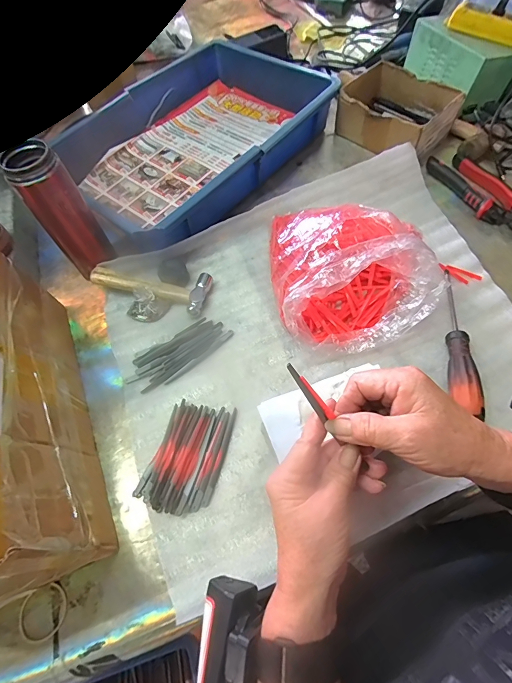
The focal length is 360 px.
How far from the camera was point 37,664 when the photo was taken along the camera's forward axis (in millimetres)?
313

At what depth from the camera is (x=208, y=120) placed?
0.677 metres

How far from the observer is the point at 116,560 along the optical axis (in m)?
0.345

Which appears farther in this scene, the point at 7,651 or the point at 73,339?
the point at 73,339

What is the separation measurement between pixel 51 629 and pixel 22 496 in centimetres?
15.9

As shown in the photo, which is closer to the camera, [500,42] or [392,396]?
[392,396]

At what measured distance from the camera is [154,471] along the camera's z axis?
1.211ft

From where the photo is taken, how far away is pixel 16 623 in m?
0.327

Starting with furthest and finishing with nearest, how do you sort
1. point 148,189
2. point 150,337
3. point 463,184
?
point 148,189 → point 463,184 → point 150,337

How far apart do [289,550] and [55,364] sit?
303 mm

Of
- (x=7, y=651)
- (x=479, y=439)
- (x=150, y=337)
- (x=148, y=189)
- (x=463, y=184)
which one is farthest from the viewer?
(x=148, y=189)

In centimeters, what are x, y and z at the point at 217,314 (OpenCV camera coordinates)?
(-4.9, -3.5, 46.6)

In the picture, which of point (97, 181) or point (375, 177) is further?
point (97, 181)

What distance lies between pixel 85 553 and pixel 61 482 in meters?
0.061

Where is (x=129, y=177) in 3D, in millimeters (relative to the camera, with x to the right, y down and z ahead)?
(-214, -278, 612)

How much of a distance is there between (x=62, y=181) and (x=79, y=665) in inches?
18.73

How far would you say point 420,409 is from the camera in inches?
9.24

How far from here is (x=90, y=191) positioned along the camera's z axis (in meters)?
0.604

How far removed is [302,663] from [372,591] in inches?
3.51

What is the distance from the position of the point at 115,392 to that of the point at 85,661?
0.246m

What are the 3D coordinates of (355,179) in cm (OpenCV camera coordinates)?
(15.2, -24.6, 54.9)

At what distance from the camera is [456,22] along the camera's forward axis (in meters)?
0.583

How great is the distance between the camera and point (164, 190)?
23.28 inches
